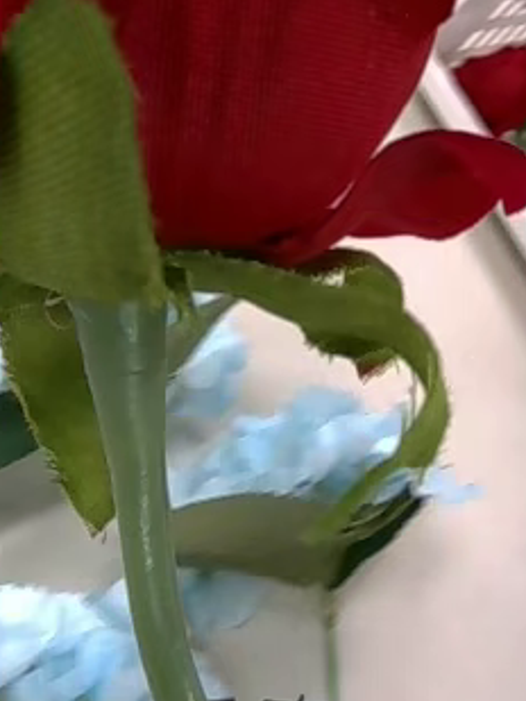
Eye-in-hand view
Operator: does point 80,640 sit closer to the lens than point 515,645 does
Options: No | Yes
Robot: Yes
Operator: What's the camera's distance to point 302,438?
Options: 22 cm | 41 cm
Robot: 41 cm
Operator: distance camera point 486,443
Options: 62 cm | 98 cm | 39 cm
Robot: 62 cm
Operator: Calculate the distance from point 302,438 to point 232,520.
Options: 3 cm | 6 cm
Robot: 6 cm
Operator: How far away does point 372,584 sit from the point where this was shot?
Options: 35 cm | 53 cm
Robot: 53 cm
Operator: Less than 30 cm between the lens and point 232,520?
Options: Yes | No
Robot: No
